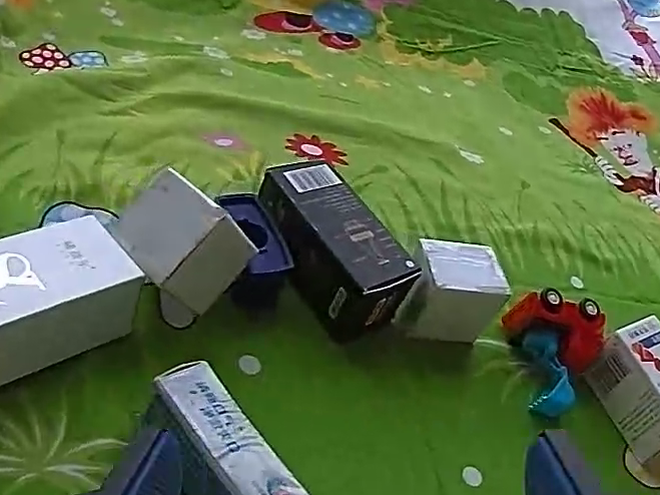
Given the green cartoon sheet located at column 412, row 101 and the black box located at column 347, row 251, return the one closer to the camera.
The black box.
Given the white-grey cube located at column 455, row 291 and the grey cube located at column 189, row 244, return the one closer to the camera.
The grey cube.
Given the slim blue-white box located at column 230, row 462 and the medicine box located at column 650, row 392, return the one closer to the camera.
The slim blue-white box.
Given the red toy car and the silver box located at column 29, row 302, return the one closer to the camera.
The silver box.
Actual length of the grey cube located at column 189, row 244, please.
About 5.6 centimetres.
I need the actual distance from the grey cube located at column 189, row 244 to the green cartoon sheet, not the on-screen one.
About 29.9 centimetres.
